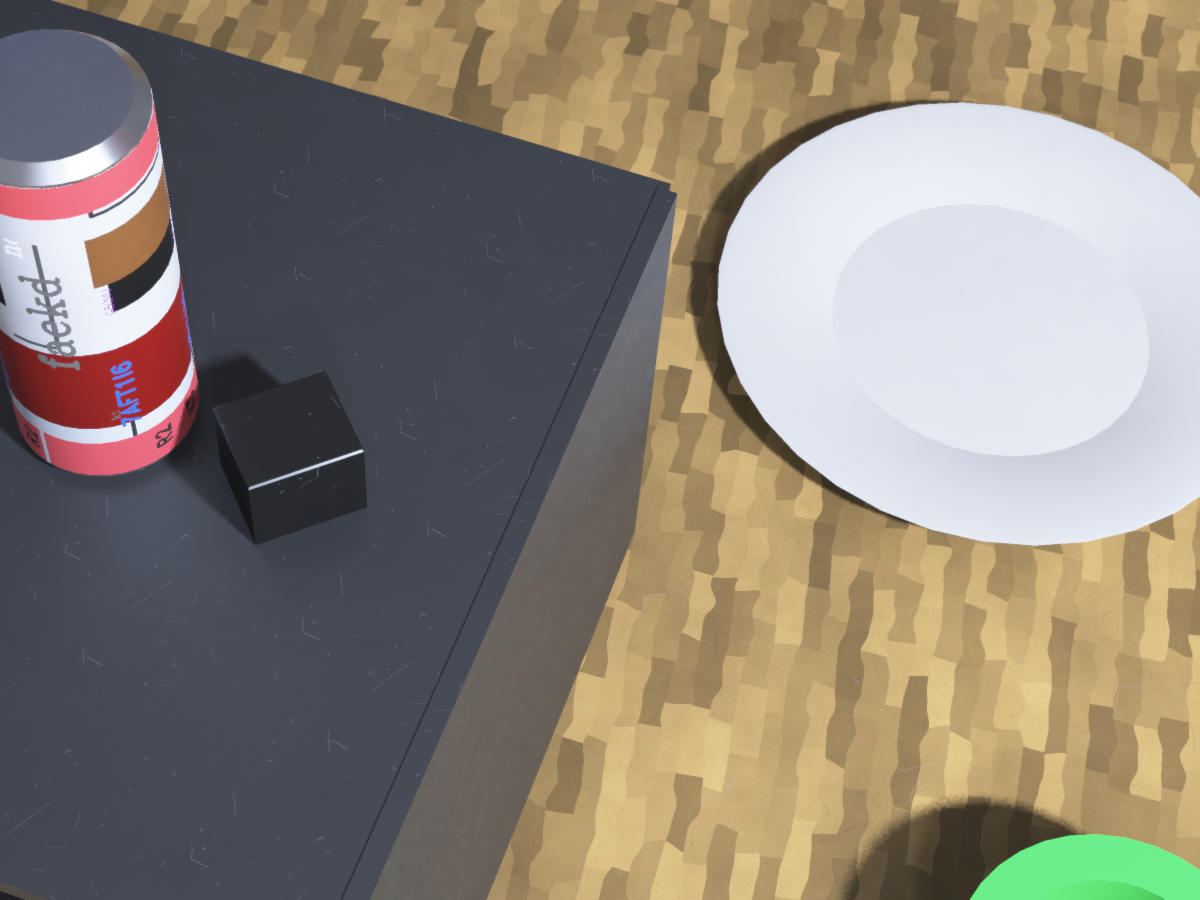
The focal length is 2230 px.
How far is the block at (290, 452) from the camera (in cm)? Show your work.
Physical size ≈ 4.1 cm
Edge pixels: (269, 389), (314, 524)
Apparent size = √((314 - 269)² + (524 - 389)²) = 142 px
Depth = focal length · physical size / apparent size = 2230 · 4.1 / 142 = 64.4 cm
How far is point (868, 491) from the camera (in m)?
0.886
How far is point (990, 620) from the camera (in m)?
0.873
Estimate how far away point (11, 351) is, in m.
0.603
